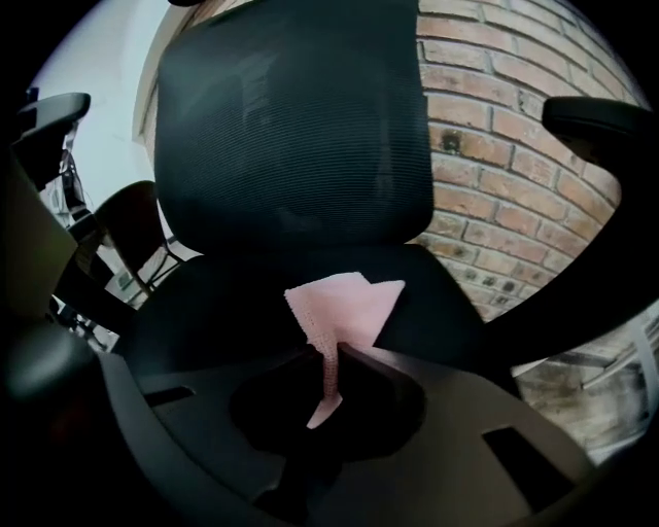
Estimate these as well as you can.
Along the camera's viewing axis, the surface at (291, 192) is 20.5 cm out.
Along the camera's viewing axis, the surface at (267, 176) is 18.9 cm out.
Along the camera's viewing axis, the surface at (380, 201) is 20.7 cm out.
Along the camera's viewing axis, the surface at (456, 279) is 37.3 cm out.
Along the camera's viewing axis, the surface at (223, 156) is 16.8 cm out.
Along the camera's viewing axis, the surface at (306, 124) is 15.0 cm out.
